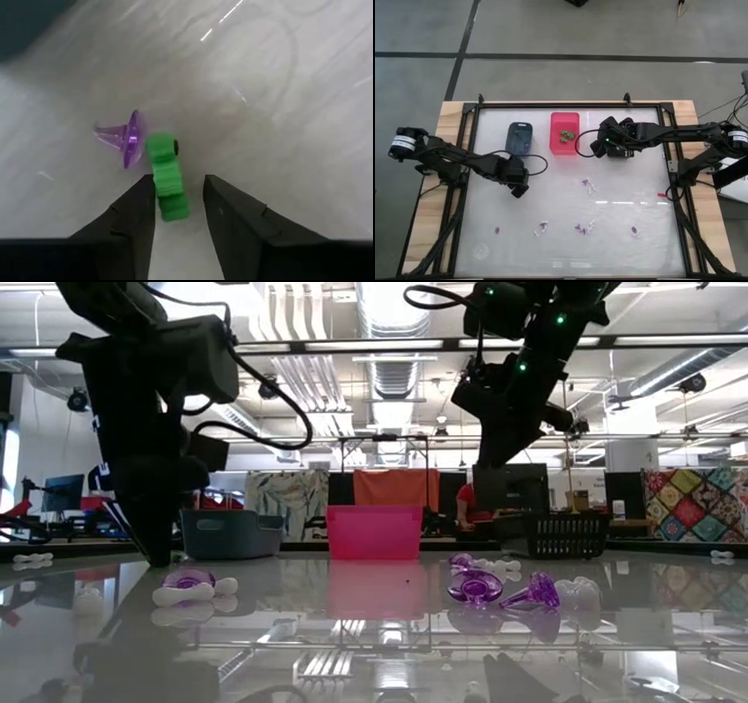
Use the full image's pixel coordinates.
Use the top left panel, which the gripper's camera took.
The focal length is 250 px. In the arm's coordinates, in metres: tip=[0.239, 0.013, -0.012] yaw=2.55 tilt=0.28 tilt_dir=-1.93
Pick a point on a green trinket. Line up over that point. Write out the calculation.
Green trinket: at (167, 176)
Spot straight below the gripper: (181, 186)
Error right in the image: about -0.006 m
Error up in the image: about 0.008 m
Image right, in the arm's axes = (cos(yaw), sin(yaw)) = (cos(2.55), sin(2.55)) = (-0.830, 0.558)
Image up, in the arm's axes = (-sin(yaw), cos(yaw)) = (-0.558, -0.830)
Move = error right * image right + error up * image up = -0.006 * (-0.830, 0.558) + 0.008 * (-0.558, -0.830) = (0.001, -0.010) m
New position = tip + move = (0.239, 0.013) + (0.001, -0.010) = (0.240, 0.003) m
Distance to move = sqrt(0.001^2 + (-0.010)^2) = 0.010 m
Lined up to begin with (within 0.02 m)? 0.010 < 0.02, so yes
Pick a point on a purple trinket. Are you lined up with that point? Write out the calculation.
Purple trinket: at (125, 138)
Spot straight below the gripper: (181, 186)
Error right in the image: about -0.023 m
Error up in the image: about 0.020 m
Image right, in the arm's axes = (cos(yaw), sin(yaw)) = (cos(2.55), sin(2.55)) = (-0.830, 0.558)
Image up, in the arm's axes = (-sin(yaw), cos(yaw)) = (-0.558, -0.830)
Move = error right * image right + error up * image up = -0.023 * (-0.830, 0.558) + 0.020 * (-0.558, -0.830) = (0.008, -0.029) m
New position = tip + move = (0.239, 0.013) + (0.008, -0.029) = (0.247, -0.016) m
Distance to move = sqrt(0.008^2 + (-0.029)^2) = 0.030 m
Lined up (within 0.02 m)? 0.030 >= 0.02, so no
